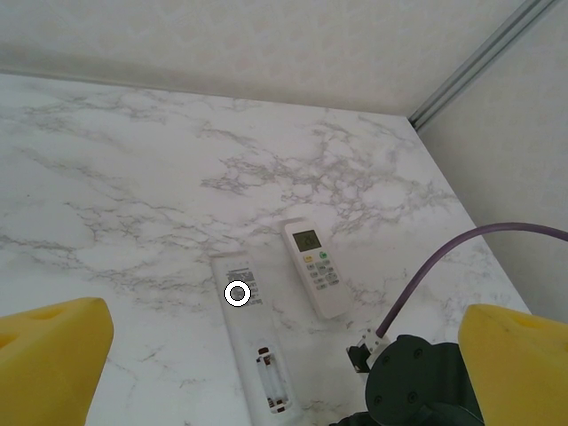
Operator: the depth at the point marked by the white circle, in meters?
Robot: 0.374 metres.
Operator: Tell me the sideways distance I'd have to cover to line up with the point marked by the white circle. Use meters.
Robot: Left by 0.054 metres.
